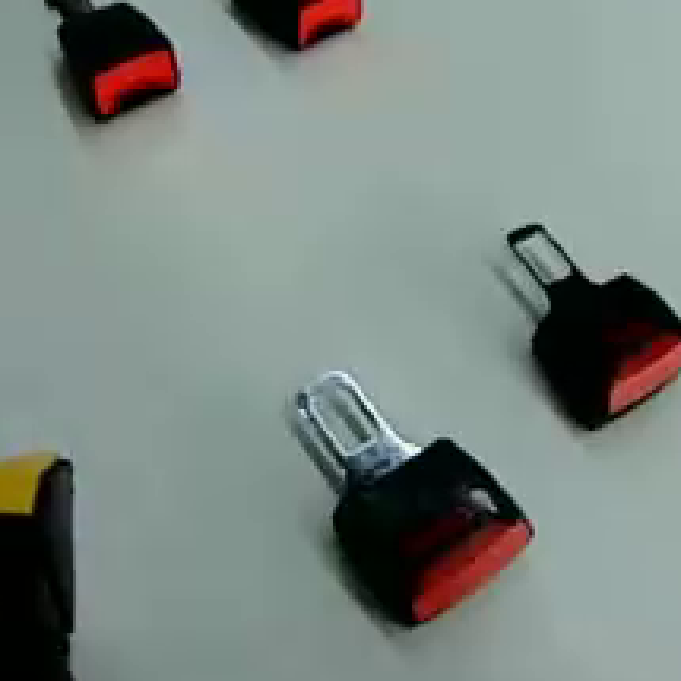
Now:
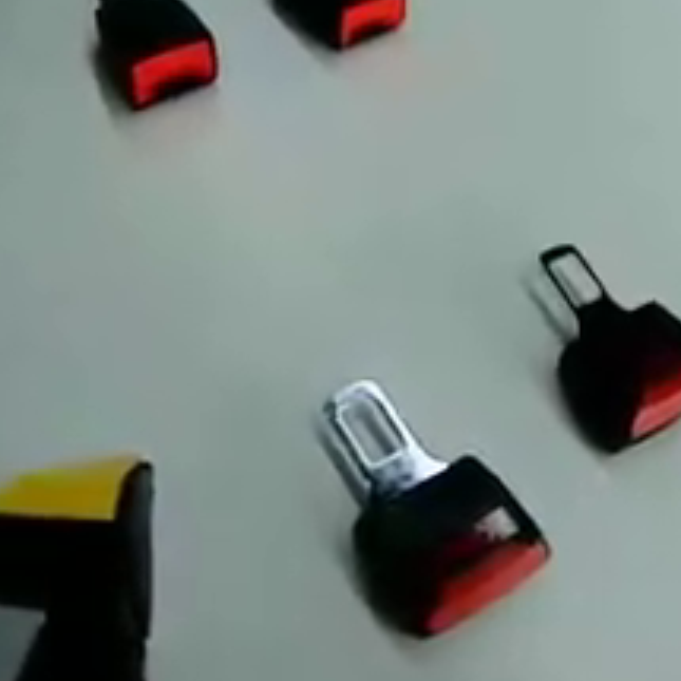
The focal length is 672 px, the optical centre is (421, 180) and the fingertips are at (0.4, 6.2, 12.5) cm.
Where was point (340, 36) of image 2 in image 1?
[298, 36]
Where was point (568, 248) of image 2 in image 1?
[535, 228]
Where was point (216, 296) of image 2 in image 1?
[185, 297]
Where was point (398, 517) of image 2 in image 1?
[375, 503]
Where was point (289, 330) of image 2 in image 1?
[258, 327]
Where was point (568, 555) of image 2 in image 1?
[551, 534]
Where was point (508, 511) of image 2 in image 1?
[487, 492]
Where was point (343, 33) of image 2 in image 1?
[301, 33]
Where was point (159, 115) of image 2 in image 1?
[123, 125]
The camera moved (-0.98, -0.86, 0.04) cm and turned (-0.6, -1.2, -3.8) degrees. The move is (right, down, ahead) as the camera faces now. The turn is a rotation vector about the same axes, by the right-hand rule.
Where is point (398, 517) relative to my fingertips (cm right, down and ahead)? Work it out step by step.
In image 1: (375, 503)
Lens distortion: too large to triangulate
Estimated depth ≈ 18.4 cm
Right of the camera ≈ -0.7 cm
Down from the camera ≈ 10.1 cm
From the fingertips = (right, down, depth) - fingertips = (-0.7, 10.1, 18.4) - (0.4, 6.2, 12.5) = (-1.1, 3.9, 5.9) cm
Would the fingertips close on that exact spot? no
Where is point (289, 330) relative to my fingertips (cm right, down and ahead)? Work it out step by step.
In image 1: (258, 327)
Lens distortion: too large to triangulate
Estimated depth ≈ 24.5 cm
Right of the camera ≈ -4.9 cm
Down from the camera ≈ 5.7 cm
From the fingertips = (right, down, depth) - fingertips = (-4.9, 5.7, 24.5) - (0.4, 6.2, 12.5) = (-5.3, -0.5, 12.0) cm
Would the fingertips close on that exact spot? no
